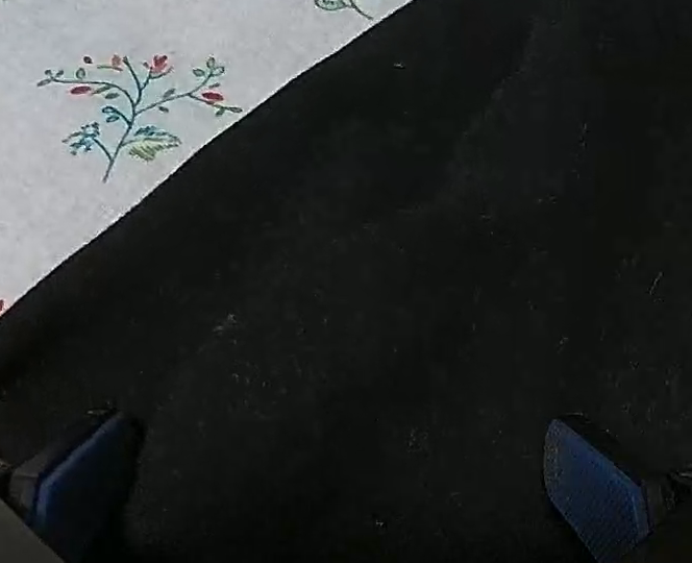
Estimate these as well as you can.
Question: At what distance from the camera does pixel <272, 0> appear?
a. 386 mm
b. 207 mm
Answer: b. 207 mm

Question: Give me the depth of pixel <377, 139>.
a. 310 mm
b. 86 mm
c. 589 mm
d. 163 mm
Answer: d. 163 mm

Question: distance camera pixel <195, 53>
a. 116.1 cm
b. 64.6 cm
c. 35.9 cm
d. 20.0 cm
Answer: d. 20.0 cm

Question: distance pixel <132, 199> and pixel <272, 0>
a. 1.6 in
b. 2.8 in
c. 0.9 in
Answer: b. 2.8 in

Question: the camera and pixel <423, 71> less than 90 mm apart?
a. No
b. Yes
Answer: a. No

